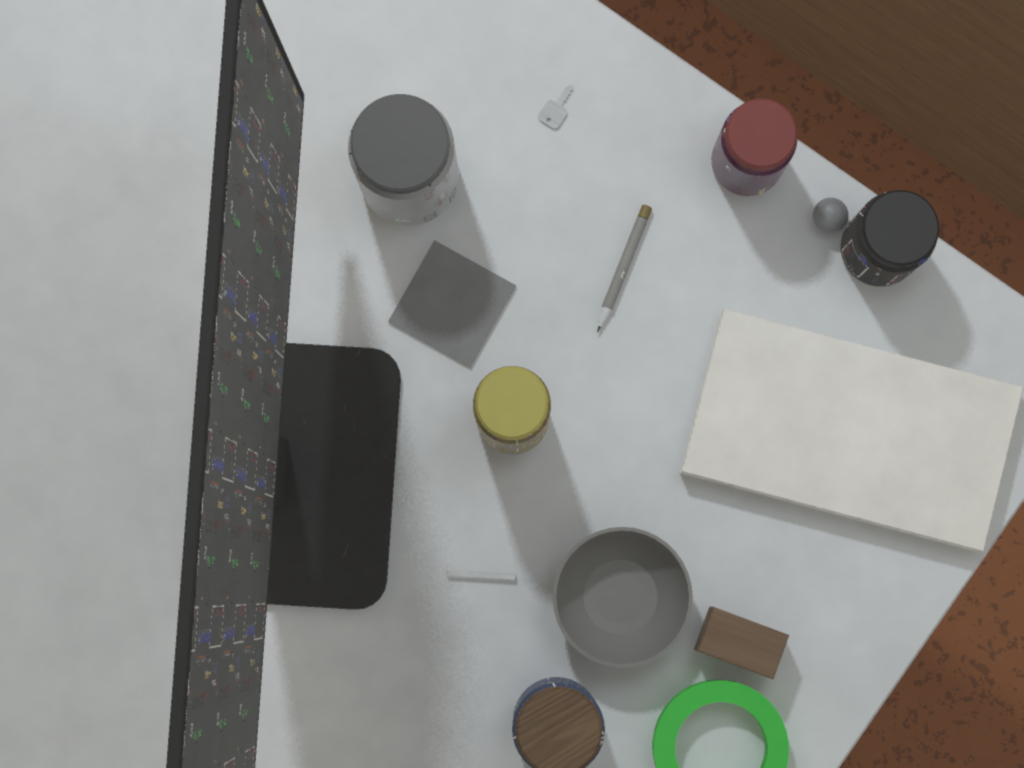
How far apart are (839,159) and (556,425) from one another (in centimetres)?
90.9

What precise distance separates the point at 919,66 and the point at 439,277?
769mm

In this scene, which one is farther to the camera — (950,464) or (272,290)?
(950,464)

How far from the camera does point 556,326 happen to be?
5.690 feet

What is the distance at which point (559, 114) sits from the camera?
175.0 centimetres

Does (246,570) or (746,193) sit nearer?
(246,570)

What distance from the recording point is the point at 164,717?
5.588ft

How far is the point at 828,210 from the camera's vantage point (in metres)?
1.71

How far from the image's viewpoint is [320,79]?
175.7cm

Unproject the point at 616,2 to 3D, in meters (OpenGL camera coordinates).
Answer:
(0.129, 0.470, -2.521)

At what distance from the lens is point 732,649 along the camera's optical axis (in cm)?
166.4

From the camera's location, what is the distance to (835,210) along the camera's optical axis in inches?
67.42

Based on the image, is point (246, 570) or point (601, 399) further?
point (601, 399)

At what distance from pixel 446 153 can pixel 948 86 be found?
84.3cm

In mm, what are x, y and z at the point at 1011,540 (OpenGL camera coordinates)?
(599, -188, -2453)

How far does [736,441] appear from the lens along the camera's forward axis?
5.574 feet

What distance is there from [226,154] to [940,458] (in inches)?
28.68
